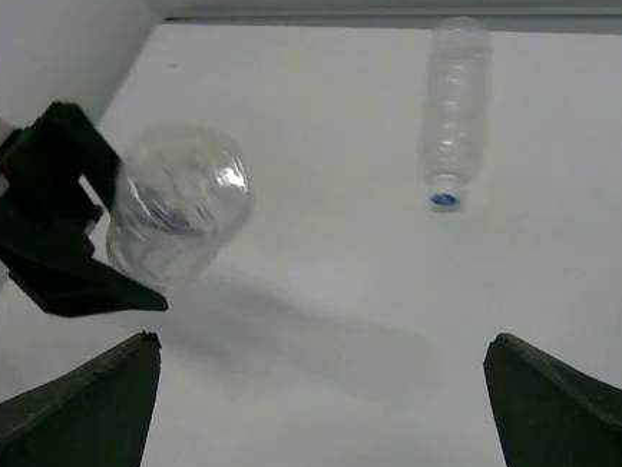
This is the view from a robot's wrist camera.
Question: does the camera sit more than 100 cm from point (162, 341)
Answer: Nope

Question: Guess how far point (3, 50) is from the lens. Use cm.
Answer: 93.0 cm

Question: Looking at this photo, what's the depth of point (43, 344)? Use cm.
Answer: 79.1 cm

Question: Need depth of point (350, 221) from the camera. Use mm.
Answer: 630 mm

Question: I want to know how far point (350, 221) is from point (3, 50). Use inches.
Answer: 26.5 in

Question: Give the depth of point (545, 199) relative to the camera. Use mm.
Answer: 531 mm

